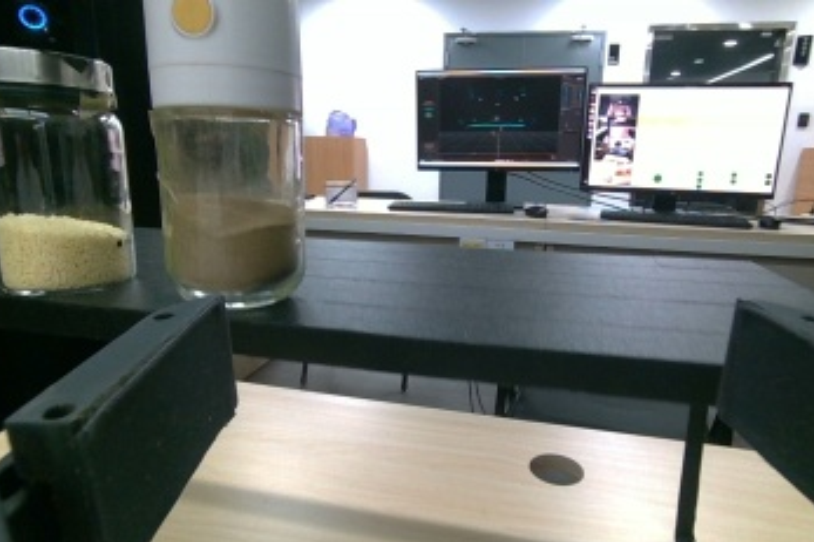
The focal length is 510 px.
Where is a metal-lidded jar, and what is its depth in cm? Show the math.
Position in the image: (36, 106)
Endpoints: (33, 50), (59, 290)
Apparent size = √((59 − 33)² + (290 − 50)²) = 241 px
Actual size ≈ 10.3 cm
Depth = focal length × actual size ÷ apparent size = 510 × 10.3 ÷ 241 = 21.8 cm
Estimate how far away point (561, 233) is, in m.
1.507
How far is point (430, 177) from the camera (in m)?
4.640
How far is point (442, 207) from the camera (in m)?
1.734
